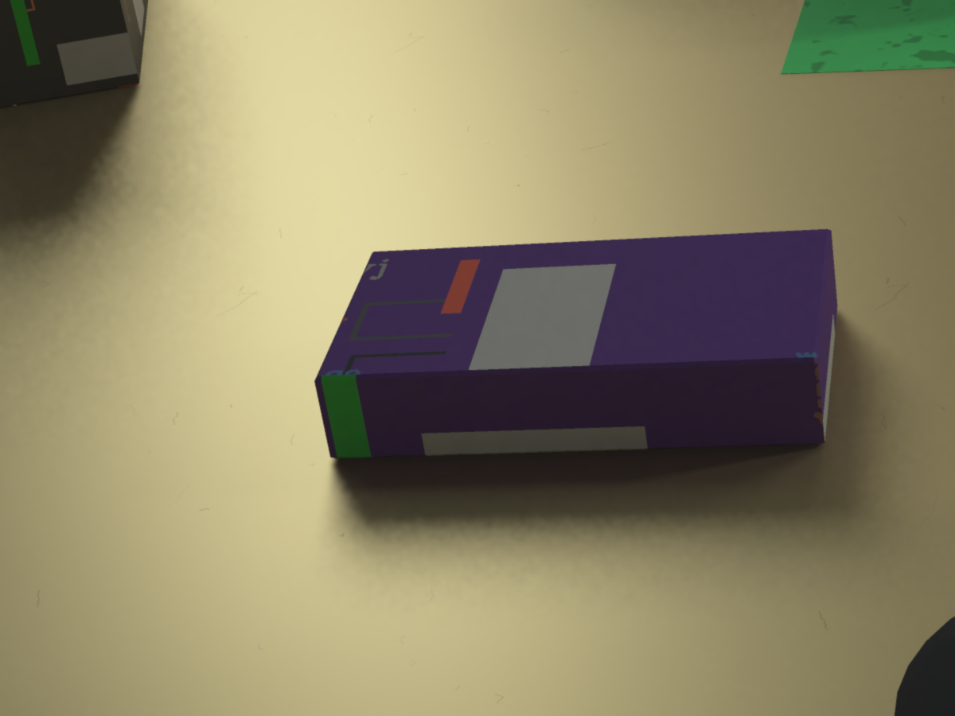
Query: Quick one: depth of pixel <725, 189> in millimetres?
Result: 582
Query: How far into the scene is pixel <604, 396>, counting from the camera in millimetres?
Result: 479
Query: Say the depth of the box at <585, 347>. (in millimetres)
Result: 483
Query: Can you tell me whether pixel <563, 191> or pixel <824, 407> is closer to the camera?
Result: pixel <824, 407>
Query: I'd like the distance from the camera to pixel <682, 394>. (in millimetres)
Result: 475
